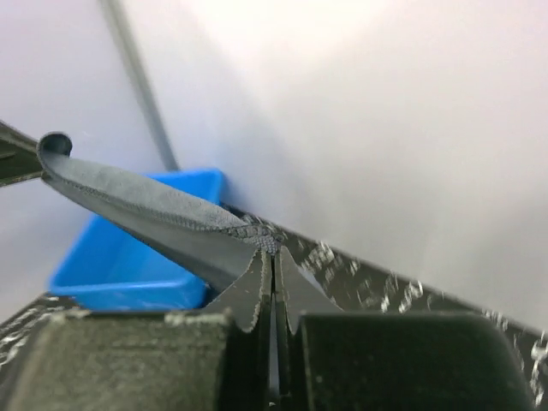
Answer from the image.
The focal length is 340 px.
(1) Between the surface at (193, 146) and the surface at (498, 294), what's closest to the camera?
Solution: surface at (498, 294)
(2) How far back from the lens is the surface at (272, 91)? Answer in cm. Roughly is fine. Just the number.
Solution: 65
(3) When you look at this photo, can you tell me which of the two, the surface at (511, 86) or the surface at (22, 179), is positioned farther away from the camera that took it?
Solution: surface at (511, 86)
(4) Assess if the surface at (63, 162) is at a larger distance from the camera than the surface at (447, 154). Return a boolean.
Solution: False
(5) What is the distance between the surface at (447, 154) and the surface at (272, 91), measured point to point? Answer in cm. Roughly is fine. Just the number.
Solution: 34
